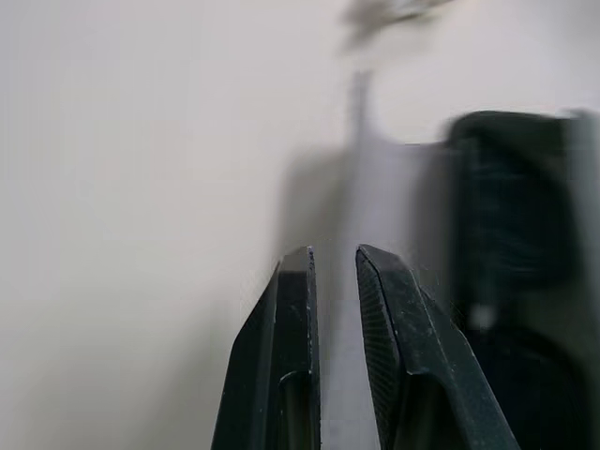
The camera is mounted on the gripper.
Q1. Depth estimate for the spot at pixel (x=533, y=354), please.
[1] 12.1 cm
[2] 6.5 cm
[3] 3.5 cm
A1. [1]

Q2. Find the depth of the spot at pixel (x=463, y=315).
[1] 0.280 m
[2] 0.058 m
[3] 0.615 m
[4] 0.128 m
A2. [4]

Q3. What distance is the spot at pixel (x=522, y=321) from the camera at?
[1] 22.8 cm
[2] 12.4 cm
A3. [2]

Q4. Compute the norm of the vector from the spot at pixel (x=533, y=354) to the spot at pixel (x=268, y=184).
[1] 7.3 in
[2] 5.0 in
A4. [2]

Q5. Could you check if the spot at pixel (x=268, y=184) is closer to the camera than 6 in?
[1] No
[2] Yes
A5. [1]

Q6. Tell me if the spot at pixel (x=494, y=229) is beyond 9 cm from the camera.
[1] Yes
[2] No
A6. [1]

